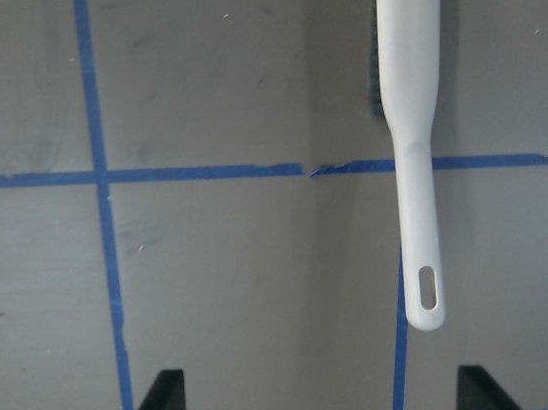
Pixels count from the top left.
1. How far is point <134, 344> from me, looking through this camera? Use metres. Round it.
The camera is 0.39 metres from point <134, 344>.
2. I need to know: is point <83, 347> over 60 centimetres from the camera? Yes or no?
no
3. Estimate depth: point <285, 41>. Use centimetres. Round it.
The camera is 34 centimetres from point <285, 41>.
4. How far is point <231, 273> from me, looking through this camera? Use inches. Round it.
Roughly 15 inches from the viewpoint.
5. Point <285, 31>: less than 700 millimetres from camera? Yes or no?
yes
